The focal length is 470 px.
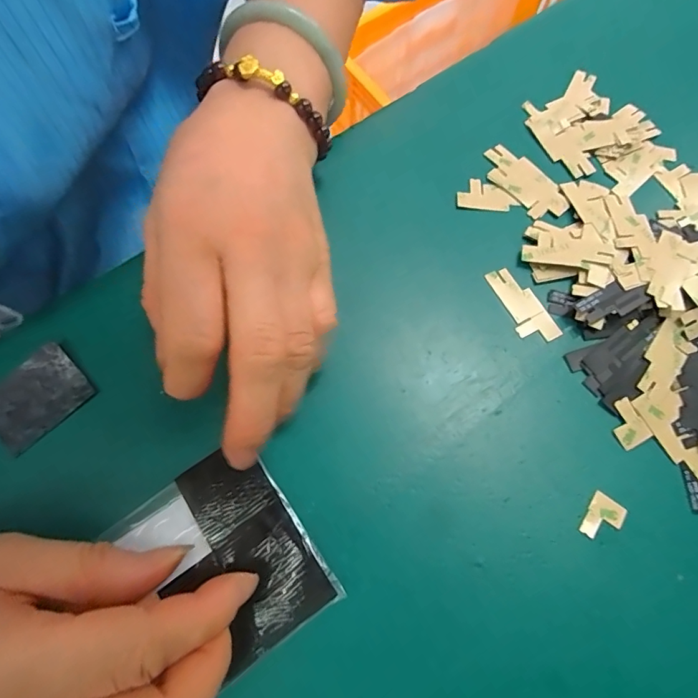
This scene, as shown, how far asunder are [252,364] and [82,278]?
0.170 meters

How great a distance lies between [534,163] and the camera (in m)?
0.242

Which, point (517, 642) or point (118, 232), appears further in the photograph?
point (517, 642)

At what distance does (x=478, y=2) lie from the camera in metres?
0.844

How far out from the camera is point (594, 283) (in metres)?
0.213

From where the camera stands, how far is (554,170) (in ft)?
0.786

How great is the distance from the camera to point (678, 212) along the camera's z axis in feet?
0.746

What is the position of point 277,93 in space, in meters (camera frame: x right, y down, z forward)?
(-0.030, -0.107, 0.191)

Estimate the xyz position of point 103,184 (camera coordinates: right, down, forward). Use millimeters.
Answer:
(-132, -89, 250)

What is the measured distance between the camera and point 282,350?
0.150 metres

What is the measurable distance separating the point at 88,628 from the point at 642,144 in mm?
310

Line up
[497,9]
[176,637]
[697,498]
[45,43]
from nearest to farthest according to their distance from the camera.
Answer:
[176,637], [45,43], [697,498], [497,9]

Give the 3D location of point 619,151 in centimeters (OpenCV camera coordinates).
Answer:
(14.0, -10.3, 23.9)

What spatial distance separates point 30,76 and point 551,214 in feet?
0.737

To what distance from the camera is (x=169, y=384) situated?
16.3cm

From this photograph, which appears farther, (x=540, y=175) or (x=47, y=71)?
(x=540, y=175)

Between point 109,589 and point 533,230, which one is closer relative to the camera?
point 109,589

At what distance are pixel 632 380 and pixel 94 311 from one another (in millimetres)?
240

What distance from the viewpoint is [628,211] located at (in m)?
0.227

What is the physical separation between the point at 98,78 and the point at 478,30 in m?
0.905

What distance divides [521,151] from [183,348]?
200 mm

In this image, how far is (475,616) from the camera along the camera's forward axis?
45.4 cm

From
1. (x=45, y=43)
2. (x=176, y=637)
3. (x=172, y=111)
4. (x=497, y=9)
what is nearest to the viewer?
(x=176, y=637)
